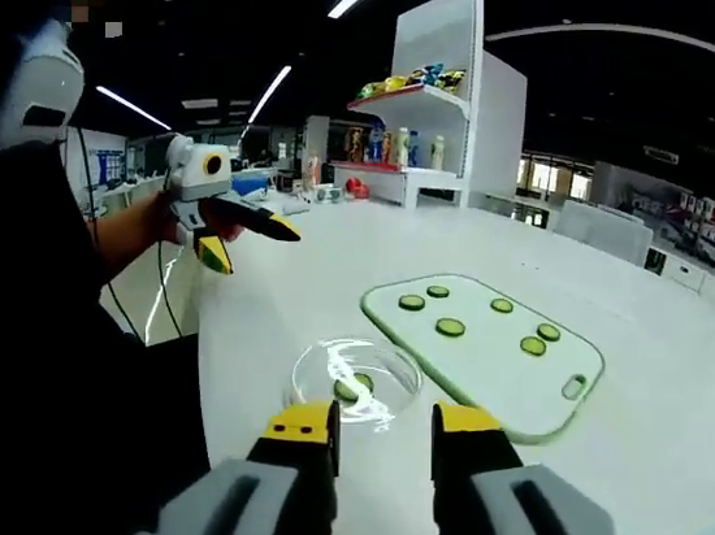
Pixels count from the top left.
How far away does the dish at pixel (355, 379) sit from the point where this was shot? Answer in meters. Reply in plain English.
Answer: The z-distance from the camera to the dish at pixel (355, 379) is 0.22 m.
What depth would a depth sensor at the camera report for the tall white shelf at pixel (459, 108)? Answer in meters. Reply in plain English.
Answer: From the lens, the tall white shelf at pixel (459, 108) is about 1.04 m away.
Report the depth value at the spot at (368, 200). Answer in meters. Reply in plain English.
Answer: The range from the camera to the spot at (368, 200) is 1.21 m.
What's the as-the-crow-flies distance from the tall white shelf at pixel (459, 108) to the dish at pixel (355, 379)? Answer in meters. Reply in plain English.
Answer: The distance separating the tall white shelf at pixel (459, 108) and the dish at pixel (355, 379) is roughly 1.25 m.
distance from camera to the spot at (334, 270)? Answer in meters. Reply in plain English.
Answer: The spot at (334, 270) lies at roughly 0.45 m from the camera.
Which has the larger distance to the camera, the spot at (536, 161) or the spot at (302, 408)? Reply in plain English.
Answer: Of the spot at (536, 161) and the spot at (302, 408), the camera is farther from the spot at (536, 161).
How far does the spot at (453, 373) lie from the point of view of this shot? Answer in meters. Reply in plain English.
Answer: From the lens, the spot at (453, 373) is about 0.22 m away.
